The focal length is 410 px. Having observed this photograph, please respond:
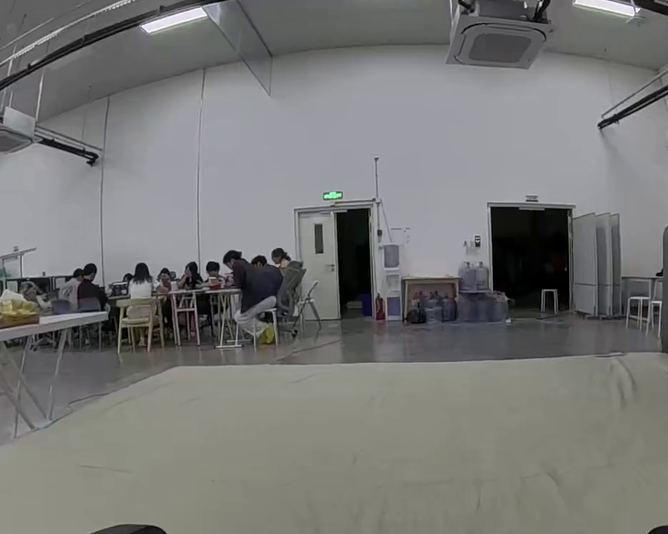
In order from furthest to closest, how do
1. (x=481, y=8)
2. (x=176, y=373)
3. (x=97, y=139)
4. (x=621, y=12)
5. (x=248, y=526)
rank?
1. (x=97, y=139)
2. (x=621, y=12)
3. (x=481, y=8)
4. (x=176, y=373)
5. (x=248, y=526)

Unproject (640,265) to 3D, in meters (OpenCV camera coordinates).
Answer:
(5.891, -0.240, 6.406)

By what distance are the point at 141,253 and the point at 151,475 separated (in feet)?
27.062

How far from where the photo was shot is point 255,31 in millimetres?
6649

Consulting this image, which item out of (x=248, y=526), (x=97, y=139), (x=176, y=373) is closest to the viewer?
(x=248, y=526)

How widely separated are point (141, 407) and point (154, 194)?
785.0 cm

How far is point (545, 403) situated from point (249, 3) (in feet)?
23.516

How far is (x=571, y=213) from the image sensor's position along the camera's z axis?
6730 mm

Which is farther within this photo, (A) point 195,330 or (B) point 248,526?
(A) point 195,330

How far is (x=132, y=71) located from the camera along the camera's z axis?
7.433 meters

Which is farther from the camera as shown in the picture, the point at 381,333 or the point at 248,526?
the point at 381,333

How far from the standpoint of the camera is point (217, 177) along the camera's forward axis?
305.60 inches

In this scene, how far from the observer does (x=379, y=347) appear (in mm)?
4655

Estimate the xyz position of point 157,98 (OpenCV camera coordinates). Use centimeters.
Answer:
(-386.9, -369.1, 801.2)

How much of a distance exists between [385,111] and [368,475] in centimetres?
751.4

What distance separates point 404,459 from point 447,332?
510.5 centimetres

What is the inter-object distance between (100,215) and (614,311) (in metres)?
10.249

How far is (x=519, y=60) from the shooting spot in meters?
4.046

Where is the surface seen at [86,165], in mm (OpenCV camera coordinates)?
(-5687, -2466, 8230)

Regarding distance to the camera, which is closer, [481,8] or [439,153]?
[481,8]

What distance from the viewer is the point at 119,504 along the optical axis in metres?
0.510

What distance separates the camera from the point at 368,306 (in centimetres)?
757.8

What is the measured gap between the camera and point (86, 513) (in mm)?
474
